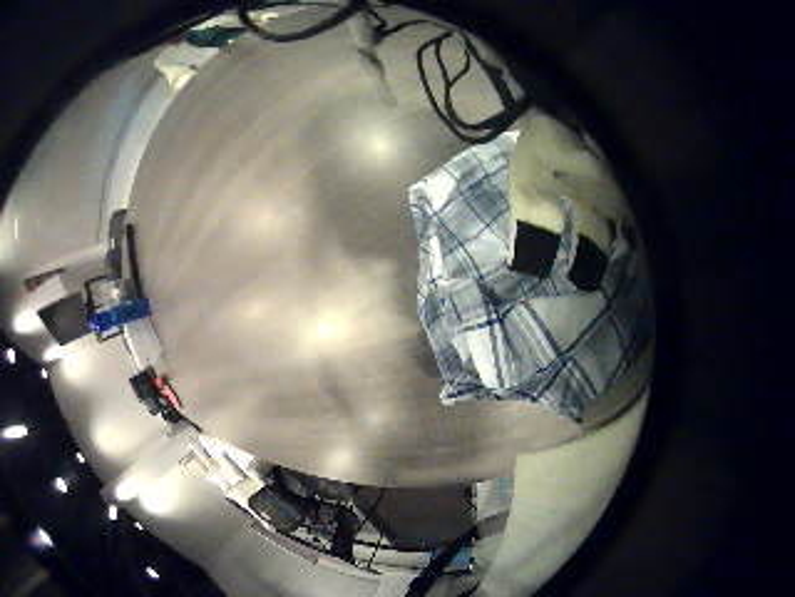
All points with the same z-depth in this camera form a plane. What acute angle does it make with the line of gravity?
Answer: ~79 deg.
